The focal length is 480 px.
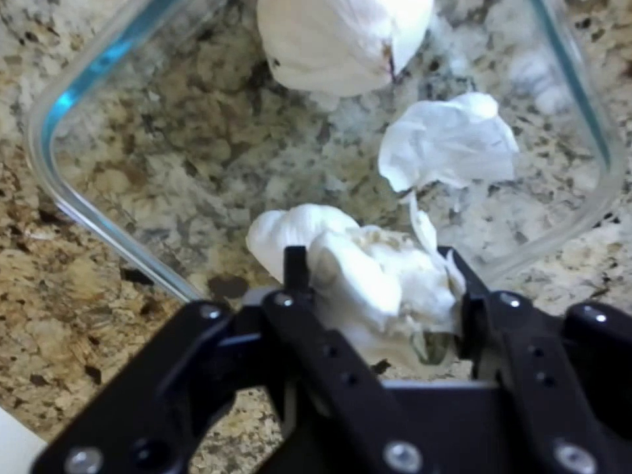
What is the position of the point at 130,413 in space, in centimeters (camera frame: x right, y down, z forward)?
(-3.3, 3.1, 8.3)

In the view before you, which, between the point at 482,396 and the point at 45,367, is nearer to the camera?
the point at 482,396

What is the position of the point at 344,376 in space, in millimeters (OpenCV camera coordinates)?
(5, 26, 89)

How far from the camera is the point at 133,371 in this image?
9.3cm

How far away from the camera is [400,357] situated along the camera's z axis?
149mm

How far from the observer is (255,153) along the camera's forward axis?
0.226m

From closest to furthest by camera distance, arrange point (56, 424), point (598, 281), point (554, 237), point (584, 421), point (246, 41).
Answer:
point (584, 421) → point (246, 41) → point (554, 237) → point (598, 281) → point (56, 424)

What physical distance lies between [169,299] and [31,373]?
0.109m

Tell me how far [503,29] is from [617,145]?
0.288 feet

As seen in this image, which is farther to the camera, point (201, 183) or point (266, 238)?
point (201, 183)

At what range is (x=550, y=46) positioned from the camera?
0.216 metres

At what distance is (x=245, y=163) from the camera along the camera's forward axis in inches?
9.00

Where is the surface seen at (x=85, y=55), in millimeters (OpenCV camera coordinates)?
(-96, -76, 195)

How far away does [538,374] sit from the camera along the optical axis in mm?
93

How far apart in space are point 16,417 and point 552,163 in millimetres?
360

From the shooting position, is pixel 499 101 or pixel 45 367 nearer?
pixel 499 101

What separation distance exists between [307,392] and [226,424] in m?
0.272

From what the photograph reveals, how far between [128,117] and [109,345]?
14.6 centimetres

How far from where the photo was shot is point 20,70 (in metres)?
0.195

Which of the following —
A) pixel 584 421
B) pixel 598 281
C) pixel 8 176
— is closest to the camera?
pixel 584 421

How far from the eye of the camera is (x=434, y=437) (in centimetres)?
8.4

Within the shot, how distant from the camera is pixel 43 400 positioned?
0.305 metres

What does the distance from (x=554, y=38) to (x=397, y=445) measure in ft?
0.672
